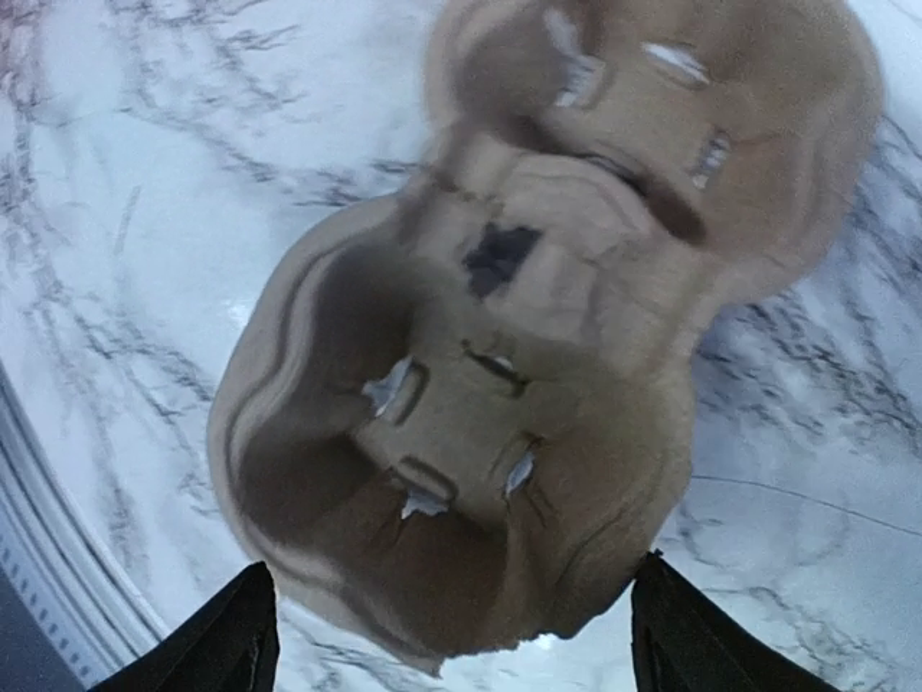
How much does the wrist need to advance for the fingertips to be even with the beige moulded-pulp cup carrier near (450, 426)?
The beige moulded-pulp cup carrier near (450, 426): 4.2 cm.
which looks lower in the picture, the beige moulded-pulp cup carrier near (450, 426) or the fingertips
In the picture, the fingertips appear lower than the beige moulded-pulp cup carrier near (450, 426).
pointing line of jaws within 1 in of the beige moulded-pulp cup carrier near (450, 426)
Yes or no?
Yes
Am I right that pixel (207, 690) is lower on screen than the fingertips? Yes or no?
Yes.
